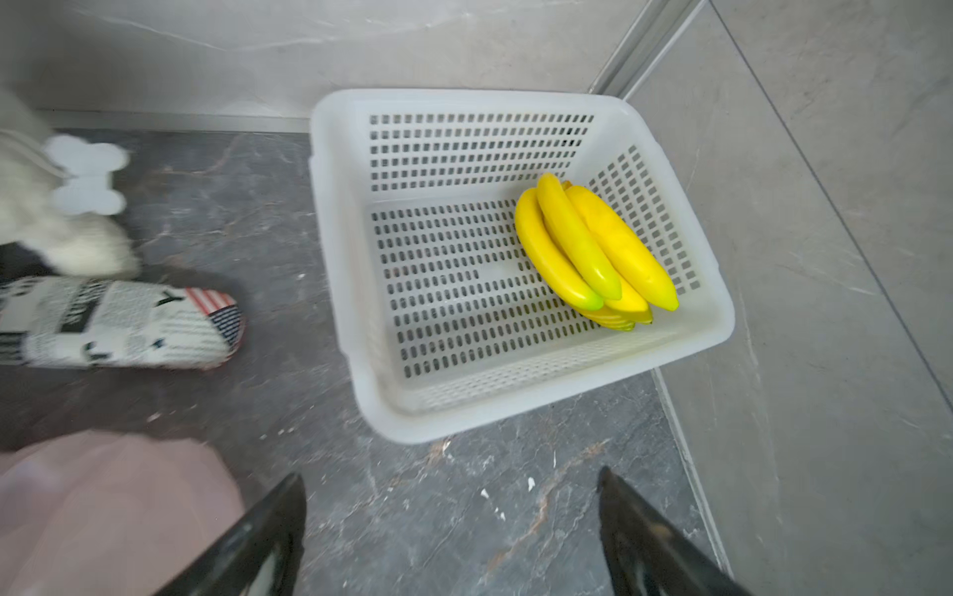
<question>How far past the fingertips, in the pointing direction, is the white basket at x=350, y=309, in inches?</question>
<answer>5.1 in</answer>
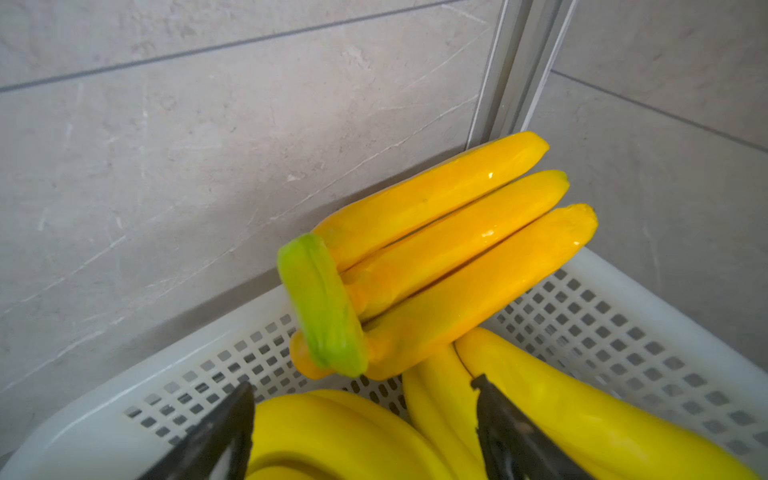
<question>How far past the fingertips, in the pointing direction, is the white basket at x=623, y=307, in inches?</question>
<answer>3.2 in</answer>
